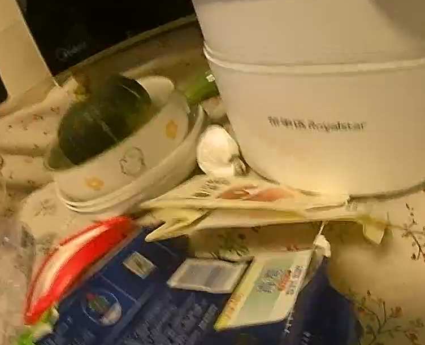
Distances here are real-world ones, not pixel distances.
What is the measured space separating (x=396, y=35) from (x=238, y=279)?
0.17 m

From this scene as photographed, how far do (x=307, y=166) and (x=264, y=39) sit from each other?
9.6 cm

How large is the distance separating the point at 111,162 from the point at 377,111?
0.667 feet

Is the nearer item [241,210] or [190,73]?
[241,210]

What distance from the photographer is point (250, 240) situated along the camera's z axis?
24.4cm

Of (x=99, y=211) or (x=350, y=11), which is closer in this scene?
(x=350, y=11)

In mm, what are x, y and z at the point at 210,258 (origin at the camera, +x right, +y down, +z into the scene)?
(-2, 58, 232)

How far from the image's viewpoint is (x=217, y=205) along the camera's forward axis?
0.829ft

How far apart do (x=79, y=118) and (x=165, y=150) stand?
3.46 inches

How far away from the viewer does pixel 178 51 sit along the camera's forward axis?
1.458 ft

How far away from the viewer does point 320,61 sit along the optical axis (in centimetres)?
18.6

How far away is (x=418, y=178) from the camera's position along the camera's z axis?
0.23 meters

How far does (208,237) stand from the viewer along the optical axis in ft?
0.84

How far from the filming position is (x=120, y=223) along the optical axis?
0.27m

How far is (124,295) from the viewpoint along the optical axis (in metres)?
0.19

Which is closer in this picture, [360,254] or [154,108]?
[360,254]

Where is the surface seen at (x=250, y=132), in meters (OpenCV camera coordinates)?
(0.028, -0.030, 0.263)

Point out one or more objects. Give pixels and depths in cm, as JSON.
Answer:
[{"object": "white electric pot", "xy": [341, 85], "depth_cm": 19.1}, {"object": "blue packet", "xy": [154, 328], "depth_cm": 16.8}]
